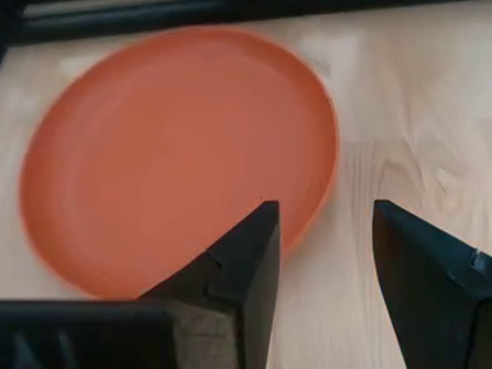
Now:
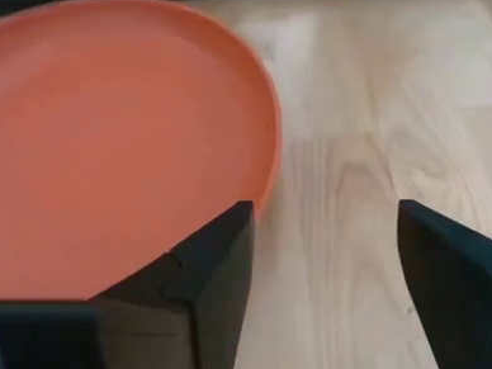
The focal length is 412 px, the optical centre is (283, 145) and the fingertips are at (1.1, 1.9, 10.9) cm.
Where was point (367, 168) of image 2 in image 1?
[402, 166]
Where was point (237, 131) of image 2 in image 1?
[303, 135]
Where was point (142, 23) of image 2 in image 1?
[226, 46]
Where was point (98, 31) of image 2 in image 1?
[192, 53]
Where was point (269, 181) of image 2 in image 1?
[330, 178]
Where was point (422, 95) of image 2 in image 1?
[449, 107]
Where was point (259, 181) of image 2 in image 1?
[322, 181]
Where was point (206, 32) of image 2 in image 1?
[278, 55]
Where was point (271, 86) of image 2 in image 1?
[329, 102]
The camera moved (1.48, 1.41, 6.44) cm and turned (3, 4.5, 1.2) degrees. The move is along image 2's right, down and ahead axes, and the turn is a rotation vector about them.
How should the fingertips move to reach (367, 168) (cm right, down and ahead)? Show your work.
In image 1: (402, 166)
Lens distortion: small
Without the rotation = (402, 166) rotated by (-3, -4.5, -1.2) degrees = (369, 185)
Parallax in y = 185 - 168 = 17 px
Pixels from centre = 185 - 145 = 40 px
Depth = (focal length × move down - pixels from centre × move ahead) / parallax = (412 × 1.41 - 40 × 6.44) / 17 = (580.92 - 257.6) / 17 = 323.32 / 17 = 19.0 cm
Right of the camera = (x - centre x) × depth / focal length = (367 - 283) × 19.0 / 412 = 3.9 cm
Down from the camera = (y - centre y) × depth / focal length = (168 - 145) × 19.0 / 412 = 1.1 cm
From the fingertips = (right, down, depth) - fingertips = (3.9, 1.1, 19.0) - (1.1, 1.9, 10.9) = (2.8, -0.8, 8.1) cm
Between the fingers? no
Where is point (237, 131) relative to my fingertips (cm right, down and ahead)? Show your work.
In image 1: (303, 135)
Lens distortion: small
Without the rotation = (303, 135) rotated by (-3, -4.5, -1.2) degrees = (271, 157)
Parallax in x = 271 - 237 = 34 px
Pixels from centre = 271 - 283 = -12 px
Depth = (focal length × move right - pixels from centre × move ahead) / parallax = (412 × 1.48 - (-12) × 6.44) / 34 = (609.76 - (-77.28)) / 34 = 687.04 / 34 = 20.2 cm
Right of the camera = (x - centre x) × depth / focal length = (237 - 283) × 20.2 / 412 = -2.3 cm
Down from the camera = (y - centre y) × depth / focal length = (131 - 145) × 20.2 / 412 = -0.7 cm
From the fingertips = (right, down, depth) - fingertips = (-2.3, -0.7, 20.2) - (1.1, 1.9, 10.9) = (-3.4, -2.6, 9.3) cm
Between the fingers? no
